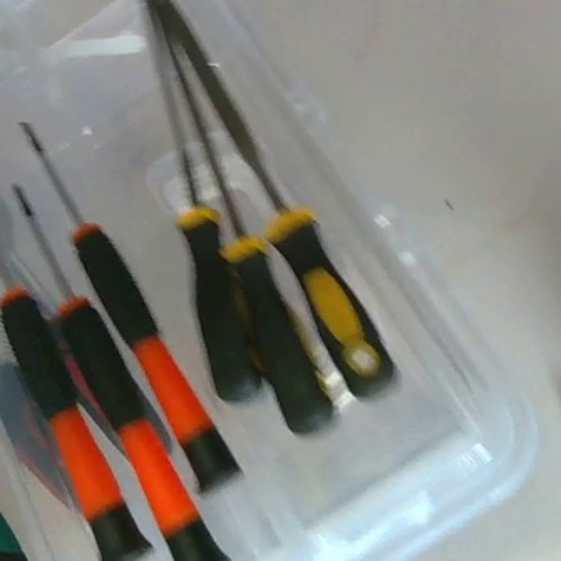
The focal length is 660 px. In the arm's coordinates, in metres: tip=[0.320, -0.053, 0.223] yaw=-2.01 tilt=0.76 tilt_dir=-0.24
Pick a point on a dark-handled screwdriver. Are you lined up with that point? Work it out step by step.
Dark-handled screwdriver: at (121, 545)
Spot straight below the gripper: (404, 438)
Offset right in the image ≈ -0.072 m
Offset up in the image ≈ -0.027 m
Image right, in the arm's axes = (cos(yaw), sin(yaw)) = (cos(-2.01), sin(-2.01)) = (-0.425, -0.905)
Image up, in the arm's axes = (-sin(yaw), cos(yaw)) = (0.905, -0.425)
Move = offset right · image right + offset up · image up = -0.072 · (-0.425, -0.905) + (-0.027) · (0.905, -0.425) = (0.006, 0.077) m
Target = tip + move = (0.320, -0.053) + (0.006, 0.077) = (0.326, 0.024) m
Length of the move = √(0.006² + 0.077²) = 0.077 m
Lined up (within 0.02 m)? 0.077 ≥ 0.02, so no
